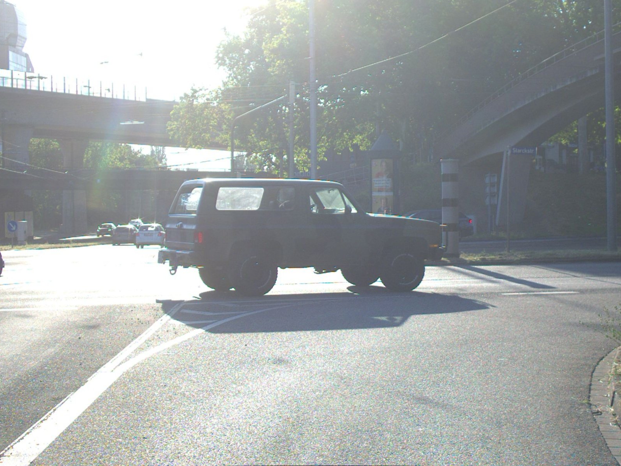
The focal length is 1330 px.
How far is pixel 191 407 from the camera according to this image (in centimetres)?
1002

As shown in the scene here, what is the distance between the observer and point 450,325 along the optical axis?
666 inches

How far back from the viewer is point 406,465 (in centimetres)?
790

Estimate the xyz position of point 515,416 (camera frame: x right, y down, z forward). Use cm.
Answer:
(151, 134, 978)

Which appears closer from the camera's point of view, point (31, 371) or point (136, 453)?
point (136, 453)

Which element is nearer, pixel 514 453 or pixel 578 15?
pixel 514 453

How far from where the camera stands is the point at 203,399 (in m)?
10.5

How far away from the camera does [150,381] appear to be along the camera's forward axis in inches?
452

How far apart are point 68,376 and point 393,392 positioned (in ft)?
9.79

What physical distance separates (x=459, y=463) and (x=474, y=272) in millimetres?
20600

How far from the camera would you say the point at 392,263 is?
895 inches

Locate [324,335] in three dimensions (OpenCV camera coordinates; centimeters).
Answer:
(16, 120, 1560)

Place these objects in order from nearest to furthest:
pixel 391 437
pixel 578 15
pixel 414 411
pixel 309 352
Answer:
1. pixel 391 437
2. pixel 414 411
3. pixel 309 352
4. pixel 578 15

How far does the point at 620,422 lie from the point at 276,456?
9.44ft

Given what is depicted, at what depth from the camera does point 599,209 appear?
7350 centimetres

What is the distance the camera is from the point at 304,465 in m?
7.91

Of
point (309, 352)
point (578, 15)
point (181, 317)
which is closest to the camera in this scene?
point (309, 352)

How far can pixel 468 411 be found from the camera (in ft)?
33.3

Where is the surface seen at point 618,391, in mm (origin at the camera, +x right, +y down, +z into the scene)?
(2573, 1317, 11105)

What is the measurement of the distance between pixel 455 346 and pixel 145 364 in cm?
361

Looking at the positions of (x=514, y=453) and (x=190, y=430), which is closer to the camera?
(x=514, y=453)

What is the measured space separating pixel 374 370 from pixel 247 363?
1304 millimetres

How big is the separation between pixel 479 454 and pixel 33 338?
26.5 feet
